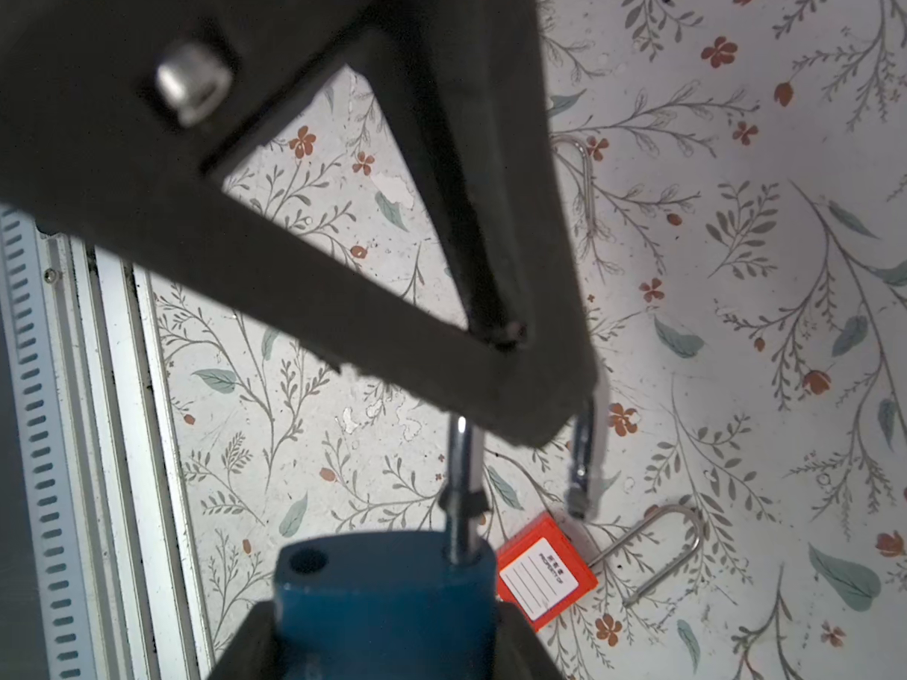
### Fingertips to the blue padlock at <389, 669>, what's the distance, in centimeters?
1.2cm

